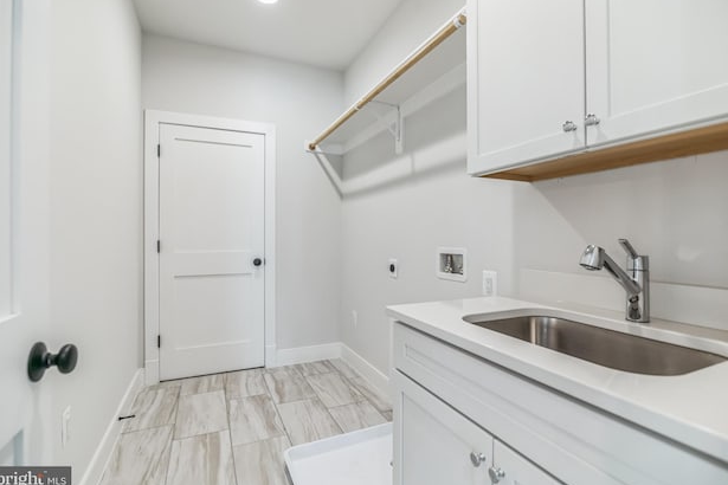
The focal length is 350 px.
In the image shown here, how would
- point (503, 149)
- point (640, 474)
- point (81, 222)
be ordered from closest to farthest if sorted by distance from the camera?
point (640, 474)
point (503, 149)
point (81, 222)

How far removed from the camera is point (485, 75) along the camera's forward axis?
1180mm

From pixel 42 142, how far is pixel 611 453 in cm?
112

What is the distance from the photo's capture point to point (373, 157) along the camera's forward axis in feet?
8.72

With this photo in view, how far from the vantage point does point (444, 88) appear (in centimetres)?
184

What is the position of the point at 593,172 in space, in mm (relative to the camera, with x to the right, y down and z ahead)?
(758, -233, 1159)

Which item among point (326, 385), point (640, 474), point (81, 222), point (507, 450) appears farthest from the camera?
point (326, 385)

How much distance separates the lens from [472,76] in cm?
124

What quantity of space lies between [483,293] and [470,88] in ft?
2.86

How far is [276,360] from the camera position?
3.02 meters

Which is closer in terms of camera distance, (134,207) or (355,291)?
(134,207)

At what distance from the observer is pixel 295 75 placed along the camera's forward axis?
3.08 metres

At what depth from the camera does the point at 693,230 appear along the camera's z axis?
93 centimetres

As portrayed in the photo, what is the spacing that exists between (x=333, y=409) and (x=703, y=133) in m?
2.19

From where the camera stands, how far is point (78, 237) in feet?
4.75

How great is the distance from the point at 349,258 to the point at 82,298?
190 cm

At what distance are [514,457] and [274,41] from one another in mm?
3024

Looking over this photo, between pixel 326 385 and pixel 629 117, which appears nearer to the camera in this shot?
pixel 629 117

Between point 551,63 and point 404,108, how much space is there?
4.28ft

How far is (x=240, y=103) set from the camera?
2.92m

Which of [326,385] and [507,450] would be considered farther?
[326,385]

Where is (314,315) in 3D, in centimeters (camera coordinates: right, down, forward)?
(-44, 65, 317)

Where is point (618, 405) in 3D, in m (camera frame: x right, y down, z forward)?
(0.40, 0.26, 0.56)
